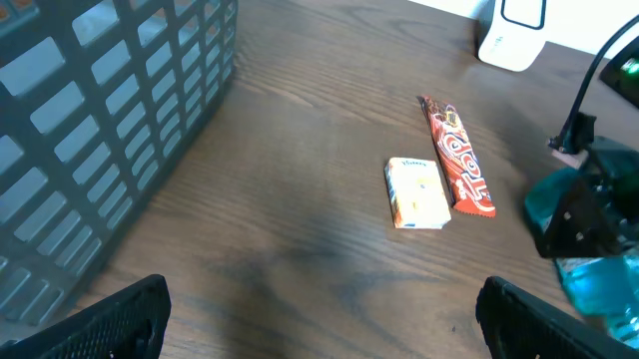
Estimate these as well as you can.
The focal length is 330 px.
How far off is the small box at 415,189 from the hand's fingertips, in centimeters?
26.0
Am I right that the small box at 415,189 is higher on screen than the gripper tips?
yes
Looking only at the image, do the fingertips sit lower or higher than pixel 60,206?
lower
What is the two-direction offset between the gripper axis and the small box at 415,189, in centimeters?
9.7 right; 8.4 down
